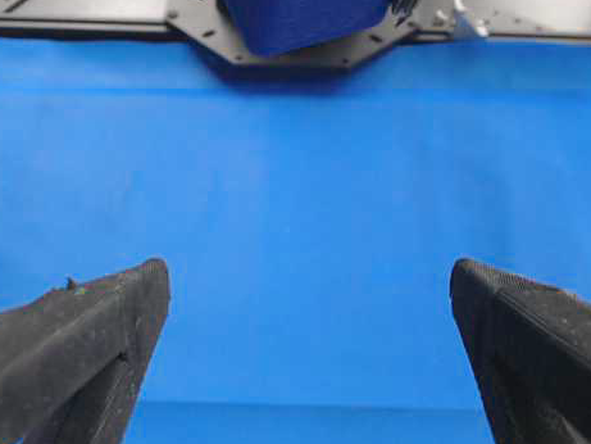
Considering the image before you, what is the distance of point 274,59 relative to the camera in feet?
1.977

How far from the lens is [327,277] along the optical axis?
19.43 inches

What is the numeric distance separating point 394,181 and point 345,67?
0.340ft

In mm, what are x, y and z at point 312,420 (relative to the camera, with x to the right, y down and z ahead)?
(9, 105, 429)

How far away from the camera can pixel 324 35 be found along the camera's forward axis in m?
0.572

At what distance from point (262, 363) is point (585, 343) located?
354mm

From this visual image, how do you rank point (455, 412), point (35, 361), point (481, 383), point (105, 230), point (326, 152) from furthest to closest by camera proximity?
point (326, 152) → point (105, 230) → point (455, 412) → point (481, 383) → point (35, 361)

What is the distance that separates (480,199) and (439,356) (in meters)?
0.130

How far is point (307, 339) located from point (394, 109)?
21.4cm

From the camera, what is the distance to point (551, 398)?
0.112m

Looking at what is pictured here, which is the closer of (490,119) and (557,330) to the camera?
(557,330)

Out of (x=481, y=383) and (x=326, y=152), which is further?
(x=326, y=152)

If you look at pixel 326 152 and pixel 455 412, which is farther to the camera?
pixel 326 152

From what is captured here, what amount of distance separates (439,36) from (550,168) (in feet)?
0.480

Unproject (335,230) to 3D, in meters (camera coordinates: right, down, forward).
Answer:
(0.025, 0.005, 0.519)

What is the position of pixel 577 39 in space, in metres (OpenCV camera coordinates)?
(0.224, -0.145, 0.651)

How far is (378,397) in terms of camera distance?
0.439m

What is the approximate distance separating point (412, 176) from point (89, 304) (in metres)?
0.442

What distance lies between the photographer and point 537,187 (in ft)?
1.807

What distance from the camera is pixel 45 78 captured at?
61.0 centimetres

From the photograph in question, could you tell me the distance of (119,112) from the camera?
0.589 meters

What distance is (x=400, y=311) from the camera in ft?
1.570

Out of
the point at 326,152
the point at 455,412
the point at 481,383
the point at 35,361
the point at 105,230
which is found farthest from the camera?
the point at 326,152
